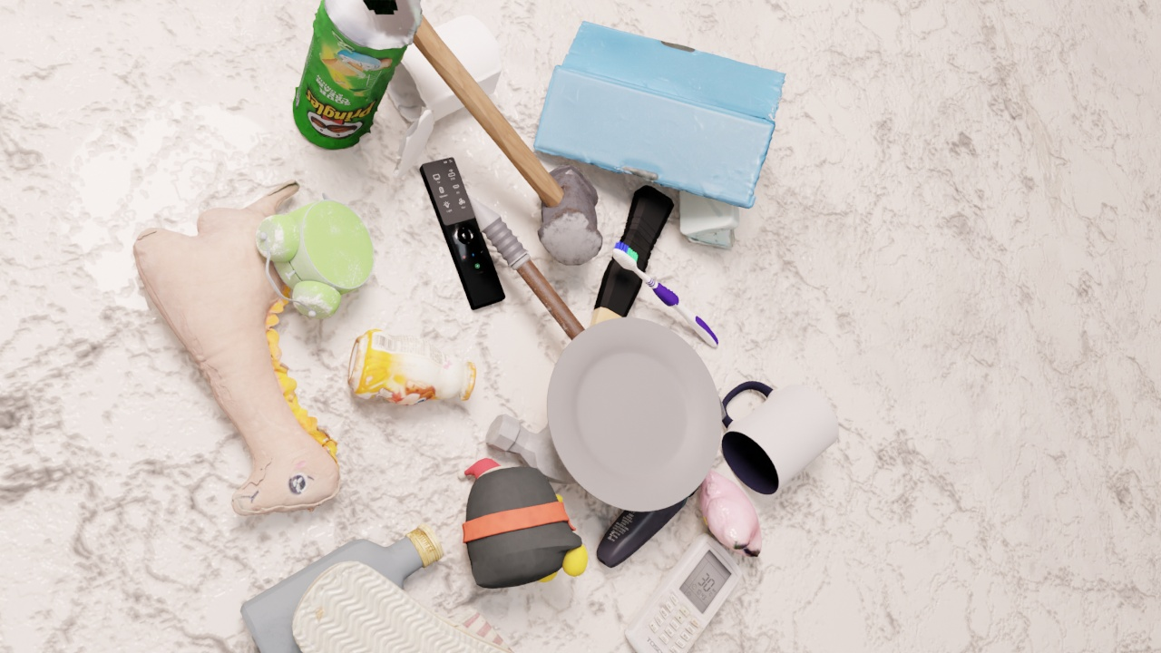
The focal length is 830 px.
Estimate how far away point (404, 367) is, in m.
0.710
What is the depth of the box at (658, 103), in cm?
84.8
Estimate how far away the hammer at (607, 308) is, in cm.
84.3
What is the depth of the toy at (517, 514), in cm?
74.0
